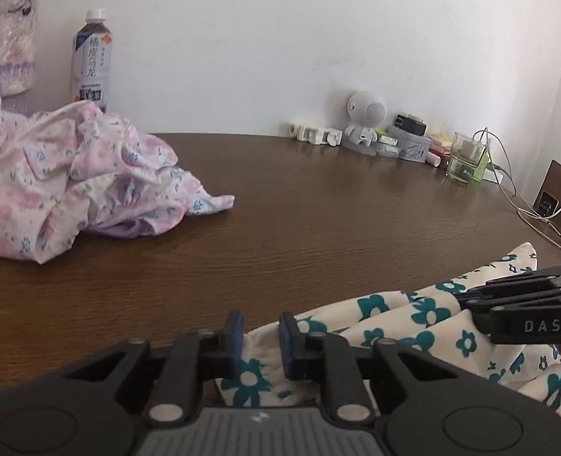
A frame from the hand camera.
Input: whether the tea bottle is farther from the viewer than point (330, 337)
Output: Yes.
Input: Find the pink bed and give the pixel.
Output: This photo doesn't show any pink bed.
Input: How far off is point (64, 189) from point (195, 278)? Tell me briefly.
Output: That's roughly 12.8 cm.
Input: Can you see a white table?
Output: No.
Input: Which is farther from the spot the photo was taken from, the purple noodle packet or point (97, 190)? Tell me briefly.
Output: I can't spot any purple noodle packet.
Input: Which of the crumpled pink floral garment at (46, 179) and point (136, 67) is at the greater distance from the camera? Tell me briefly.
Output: Point (136, 67), I'd say.
